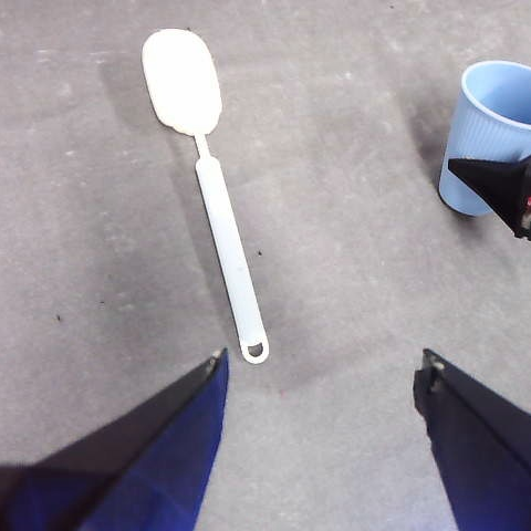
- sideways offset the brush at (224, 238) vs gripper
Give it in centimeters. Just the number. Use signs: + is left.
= 7.7
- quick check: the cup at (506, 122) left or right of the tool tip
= right
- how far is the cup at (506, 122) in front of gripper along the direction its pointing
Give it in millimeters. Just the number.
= 267
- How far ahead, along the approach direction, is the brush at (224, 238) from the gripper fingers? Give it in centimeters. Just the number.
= 25.7
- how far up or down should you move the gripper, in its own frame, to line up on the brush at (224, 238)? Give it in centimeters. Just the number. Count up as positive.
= -4.2
